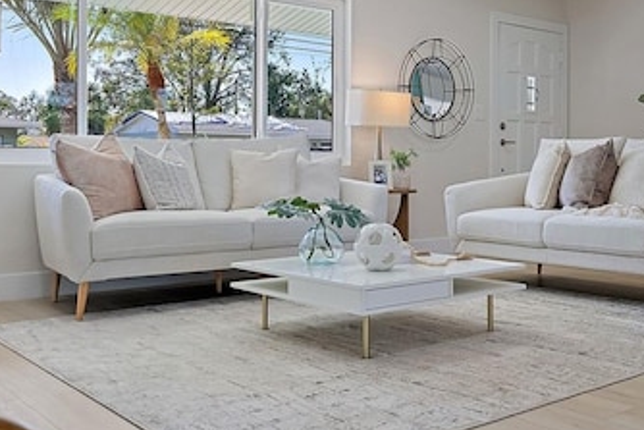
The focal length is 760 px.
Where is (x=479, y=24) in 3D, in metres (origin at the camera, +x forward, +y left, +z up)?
(6.55, -1.40, 1.69)

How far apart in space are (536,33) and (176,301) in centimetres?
449

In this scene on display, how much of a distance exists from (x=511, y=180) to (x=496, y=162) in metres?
1.91

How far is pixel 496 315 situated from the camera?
373 centimetres

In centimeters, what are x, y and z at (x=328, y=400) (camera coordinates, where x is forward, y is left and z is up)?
(248, -3, -58)

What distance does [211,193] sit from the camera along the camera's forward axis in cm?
469

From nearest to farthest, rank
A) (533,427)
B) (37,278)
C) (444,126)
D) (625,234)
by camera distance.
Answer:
(533,427) → (625,234) → (37,278) → (444,126)

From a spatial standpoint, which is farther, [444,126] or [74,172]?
[444,126]

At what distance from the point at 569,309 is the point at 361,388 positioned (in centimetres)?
171

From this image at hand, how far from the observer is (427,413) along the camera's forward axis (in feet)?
7.68

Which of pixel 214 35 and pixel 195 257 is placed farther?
pixel 214 35

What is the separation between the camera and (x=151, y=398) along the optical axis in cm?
254

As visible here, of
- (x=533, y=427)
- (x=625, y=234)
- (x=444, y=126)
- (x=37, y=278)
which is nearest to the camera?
(x=533, y=427)

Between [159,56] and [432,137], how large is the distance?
241 centimetres

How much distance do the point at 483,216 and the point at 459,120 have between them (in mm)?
2133

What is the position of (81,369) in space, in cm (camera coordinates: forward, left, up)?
(290, 87, -55)

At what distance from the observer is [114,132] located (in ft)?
15.9

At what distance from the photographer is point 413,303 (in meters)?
3.00

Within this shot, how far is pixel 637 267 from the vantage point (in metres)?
3.77

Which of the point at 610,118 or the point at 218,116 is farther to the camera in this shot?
the point at 610,118

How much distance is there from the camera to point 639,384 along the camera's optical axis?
2.61 metres

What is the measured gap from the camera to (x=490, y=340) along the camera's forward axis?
3.22 meters

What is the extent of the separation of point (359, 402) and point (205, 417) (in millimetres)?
476
